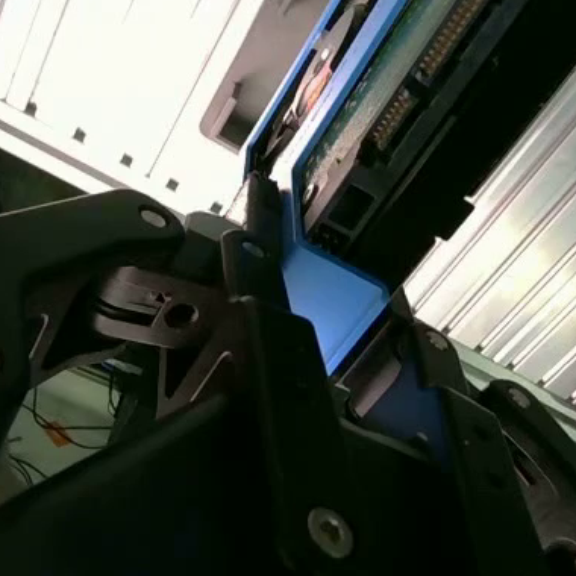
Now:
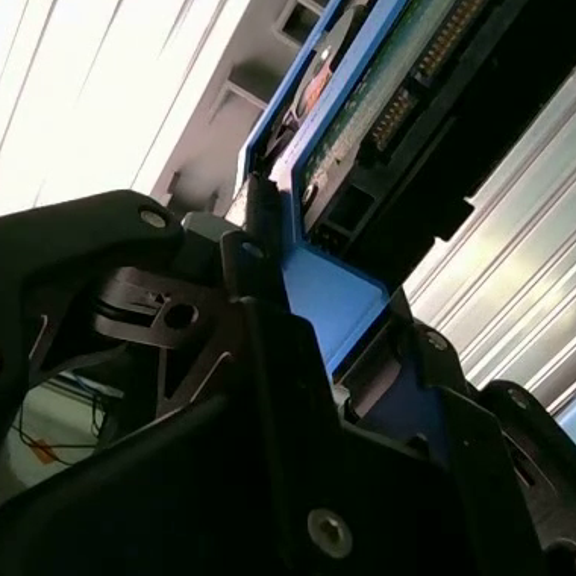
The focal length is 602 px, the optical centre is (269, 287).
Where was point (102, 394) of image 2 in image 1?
[120, 372]
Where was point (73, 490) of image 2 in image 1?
on the gripper
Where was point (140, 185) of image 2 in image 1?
[195, 100]
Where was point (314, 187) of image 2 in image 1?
moved
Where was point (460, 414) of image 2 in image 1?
on the gripper
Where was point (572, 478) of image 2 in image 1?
on the gripper
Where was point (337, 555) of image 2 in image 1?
on the gripper
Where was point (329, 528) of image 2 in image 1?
on the gripper
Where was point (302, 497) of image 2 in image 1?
on the gripper
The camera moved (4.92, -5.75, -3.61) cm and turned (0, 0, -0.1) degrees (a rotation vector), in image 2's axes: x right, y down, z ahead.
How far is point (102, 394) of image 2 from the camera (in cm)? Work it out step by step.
In image 1: (120, 372)
Lens distortion: small
Corrected for the turn = (120, 372) rotated by (0, 0, 0.1) degrees = (120, 372)
Disparity in y = 372 - 394 = -22 px
Pixels from centre = 372 - 287 = 85 px
Depth = (focal length · move down - pixels from centre · move ahead) / disparity = (602 · (-5.75) - 85 · (-3.61)) / (-22) = (-3461.5 - (-306.85)) / (-22) = -3154.65 / (-22) = 143.4 cm
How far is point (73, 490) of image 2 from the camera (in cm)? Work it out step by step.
In image 1: it moves with the camera, so can't triangulate
Depth by eye ≈ 6.3 cm
